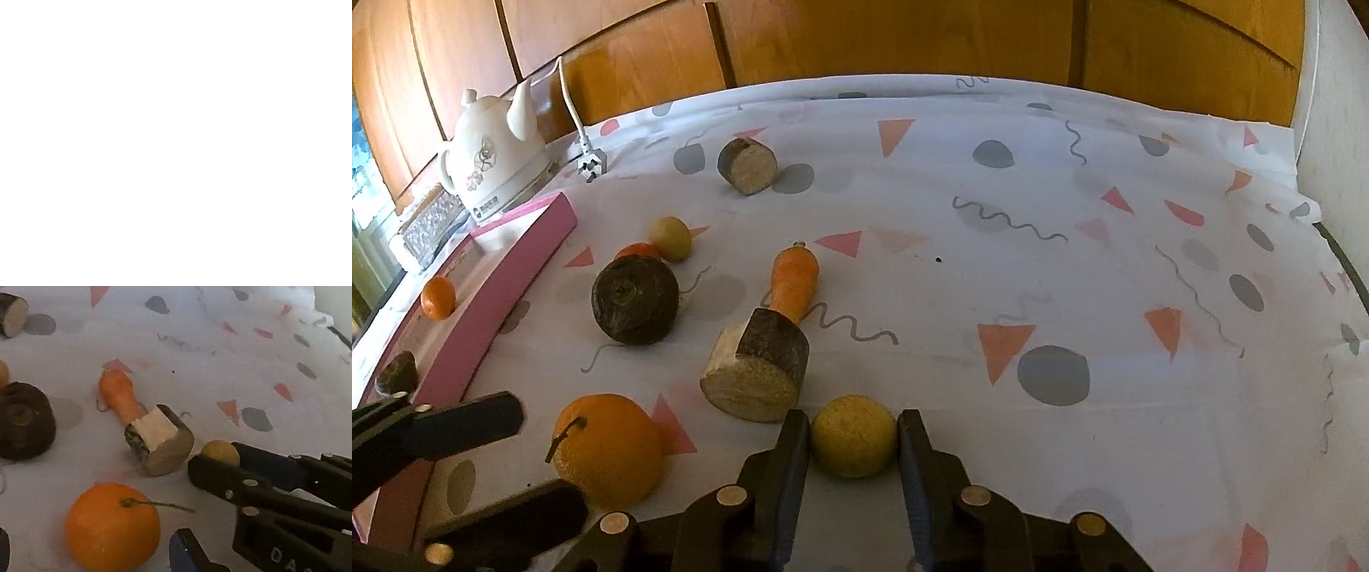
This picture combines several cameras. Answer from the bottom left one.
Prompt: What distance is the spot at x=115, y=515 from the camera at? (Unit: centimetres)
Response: 12 cm.

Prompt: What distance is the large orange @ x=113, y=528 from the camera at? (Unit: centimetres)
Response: 12 cm.

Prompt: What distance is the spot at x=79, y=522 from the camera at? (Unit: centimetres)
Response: 12 cm.

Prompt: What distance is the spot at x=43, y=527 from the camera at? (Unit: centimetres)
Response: 13 cm.

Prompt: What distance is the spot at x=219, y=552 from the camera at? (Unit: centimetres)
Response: 16 cm.

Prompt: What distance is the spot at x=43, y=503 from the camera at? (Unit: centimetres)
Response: 14 cm.

